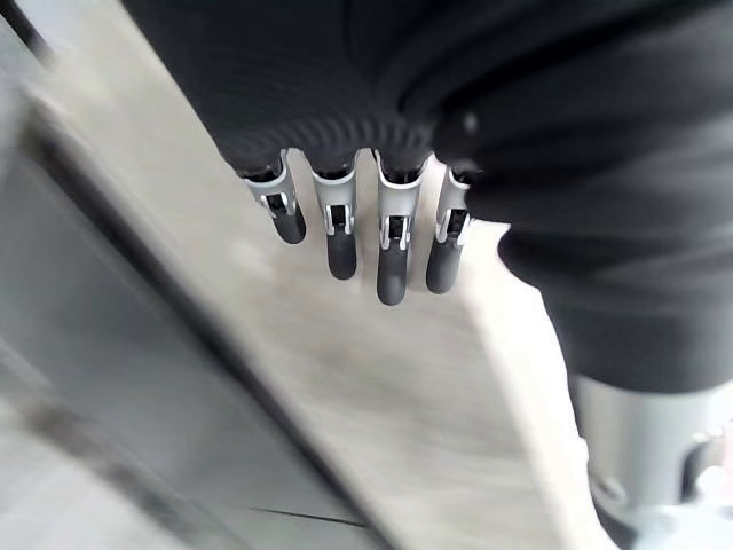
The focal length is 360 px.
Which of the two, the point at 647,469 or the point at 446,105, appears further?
the point at 647,469

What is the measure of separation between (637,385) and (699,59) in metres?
0.083

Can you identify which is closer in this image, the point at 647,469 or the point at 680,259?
the point at 680,259

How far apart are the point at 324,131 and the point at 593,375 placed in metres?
0.095

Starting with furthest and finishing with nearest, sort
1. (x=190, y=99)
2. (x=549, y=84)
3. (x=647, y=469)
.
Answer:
(x=647, y=469) > (x=190, y=99) > (x=549, y=84)

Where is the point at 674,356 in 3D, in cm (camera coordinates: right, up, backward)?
(7.1, -1.4, -8.4)

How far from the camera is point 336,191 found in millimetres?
146

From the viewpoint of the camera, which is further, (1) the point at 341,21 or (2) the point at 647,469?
(2) the point at 647,469

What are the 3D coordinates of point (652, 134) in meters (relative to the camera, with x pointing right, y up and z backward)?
(0.035, 0.020, -0.044)

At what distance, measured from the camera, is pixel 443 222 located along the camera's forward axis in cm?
14.9

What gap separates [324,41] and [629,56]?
0.038m

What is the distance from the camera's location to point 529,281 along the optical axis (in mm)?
78

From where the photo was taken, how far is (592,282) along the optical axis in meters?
0.063

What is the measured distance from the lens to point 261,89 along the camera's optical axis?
2.43 inches

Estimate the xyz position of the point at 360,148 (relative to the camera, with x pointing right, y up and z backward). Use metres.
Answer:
(-0.003, 0.031, -0.074)

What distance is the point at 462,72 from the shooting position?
1.84 inches

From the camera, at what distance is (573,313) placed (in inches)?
2.77

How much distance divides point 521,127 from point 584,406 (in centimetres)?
9.8

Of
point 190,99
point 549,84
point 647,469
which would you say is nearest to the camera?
point 549,84

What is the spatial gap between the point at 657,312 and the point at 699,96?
0.174 feet

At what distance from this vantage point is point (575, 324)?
0.072 meters

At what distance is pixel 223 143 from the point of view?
0.085 metres
